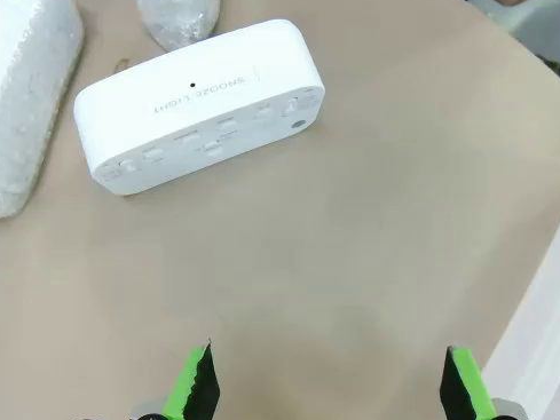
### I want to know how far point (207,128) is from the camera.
approximately 0.210 metres

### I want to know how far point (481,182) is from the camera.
approximately 0.273 metres

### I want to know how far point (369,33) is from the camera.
approximately 0.298 metres

